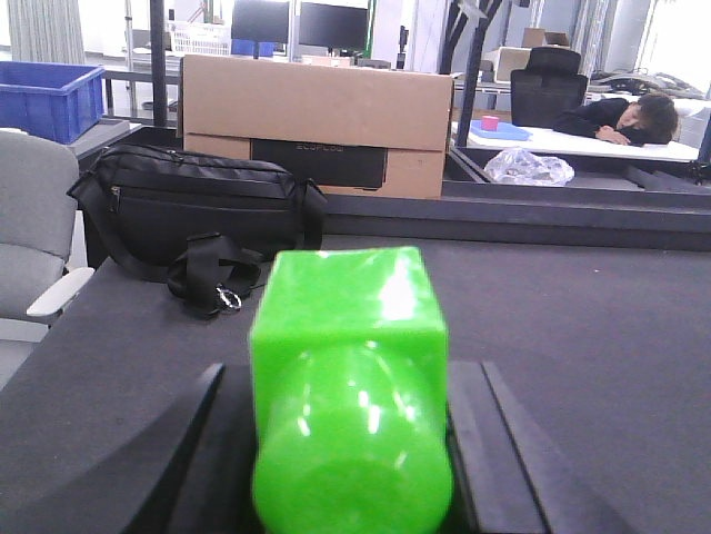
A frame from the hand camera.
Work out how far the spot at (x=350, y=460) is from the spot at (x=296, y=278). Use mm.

36 millimetres

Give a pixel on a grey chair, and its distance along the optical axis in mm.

(x=28, y=244), 1113 millimetres

